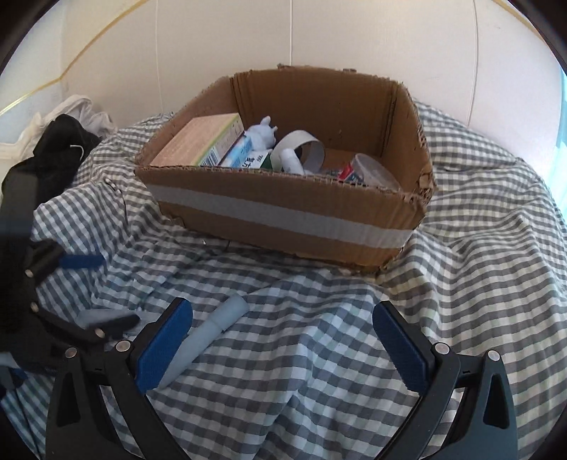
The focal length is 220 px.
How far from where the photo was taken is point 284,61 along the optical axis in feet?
1.140

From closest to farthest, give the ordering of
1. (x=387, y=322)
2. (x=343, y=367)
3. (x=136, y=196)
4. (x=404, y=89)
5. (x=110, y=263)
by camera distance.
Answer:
1. (x=387, y=322)
2. (x=343, y=367)
3. (x=404, y=89)
4. (x=110, y=263)
5. (x=136, y=196)

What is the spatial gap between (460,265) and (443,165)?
0.171 m

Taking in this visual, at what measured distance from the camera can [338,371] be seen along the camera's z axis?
0.496 ft

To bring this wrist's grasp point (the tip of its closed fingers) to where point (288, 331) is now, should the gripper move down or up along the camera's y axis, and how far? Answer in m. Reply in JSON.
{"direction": "down", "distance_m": 0.041}

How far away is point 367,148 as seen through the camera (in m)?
0.325

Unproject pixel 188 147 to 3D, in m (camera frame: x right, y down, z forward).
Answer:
(-0.097, -0.091, 0.195)

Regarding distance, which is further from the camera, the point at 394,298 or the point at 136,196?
the point at 136,196

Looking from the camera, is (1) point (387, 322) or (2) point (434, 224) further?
(2) point (434, 224)

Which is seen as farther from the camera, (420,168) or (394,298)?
(394,298)

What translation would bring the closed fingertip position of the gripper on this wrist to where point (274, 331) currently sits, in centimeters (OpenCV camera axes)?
(-0.9, 4.9, 5.6)

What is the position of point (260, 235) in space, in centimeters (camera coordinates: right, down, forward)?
(-2.3, -0.2, 21.3)

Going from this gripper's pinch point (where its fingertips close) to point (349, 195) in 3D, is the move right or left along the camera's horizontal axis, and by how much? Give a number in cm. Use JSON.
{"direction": "right", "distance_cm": 4.1}

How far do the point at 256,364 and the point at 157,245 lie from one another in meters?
0.210

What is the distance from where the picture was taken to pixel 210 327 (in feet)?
0.602

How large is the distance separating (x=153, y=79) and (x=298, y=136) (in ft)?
1.797

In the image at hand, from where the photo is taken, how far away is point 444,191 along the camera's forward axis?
260 millimetres

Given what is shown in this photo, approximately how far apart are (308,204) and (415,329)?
0.108 meters

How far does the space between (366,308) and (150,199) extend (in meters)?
0.346

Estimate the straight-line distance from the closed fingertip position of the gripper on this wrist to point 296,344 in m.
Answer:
0.051

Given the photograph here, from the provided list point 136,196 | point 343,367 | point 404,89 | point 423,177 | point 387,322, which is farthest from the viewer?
point 136,196

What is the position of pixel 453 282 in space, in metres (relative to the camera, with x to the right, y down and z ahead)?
(0.191, 0.051, 0.188)

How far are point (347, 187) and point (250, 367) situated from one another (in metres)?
0.160

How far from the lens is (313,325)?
165 millimetres

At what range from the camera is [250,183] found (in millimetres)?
153

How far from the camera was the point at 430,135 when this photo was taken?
0.264 m

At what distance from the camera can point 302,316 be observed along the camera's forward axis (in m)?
0.189
